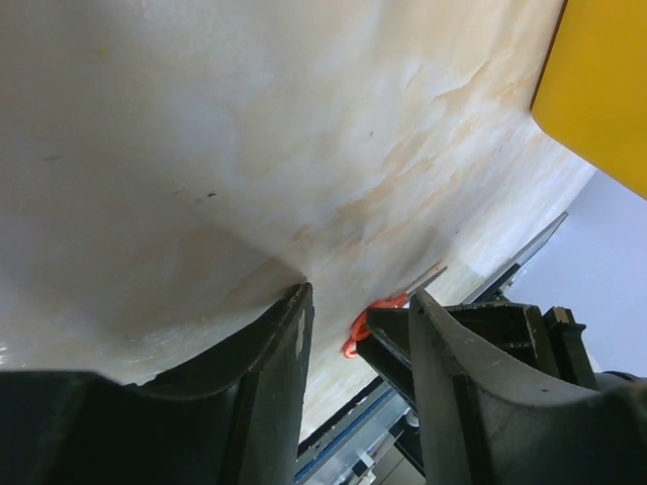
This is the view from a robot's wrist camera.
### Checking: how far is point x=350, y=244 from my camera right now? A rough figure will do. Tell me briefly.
The camera is 16 centimeters from point x=350, y=244.

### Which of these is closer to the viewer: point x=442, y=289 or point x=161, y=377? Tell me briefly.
Point x=161, y=377, I think.

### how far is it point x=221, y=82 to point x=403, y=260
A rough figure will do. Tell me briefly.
My estimate is 16 centimeters.

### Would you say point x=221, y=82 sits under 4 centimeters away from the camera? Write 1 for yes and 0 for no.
0

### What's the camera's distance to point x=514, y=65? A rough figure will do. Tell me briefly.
It's roughly 15 centimeters from the lens.

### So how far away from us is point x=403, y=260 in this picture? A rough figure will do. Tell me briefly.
That's 22 centimeters.

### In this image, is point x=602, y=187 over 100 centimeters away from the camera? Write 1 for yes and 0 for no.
0

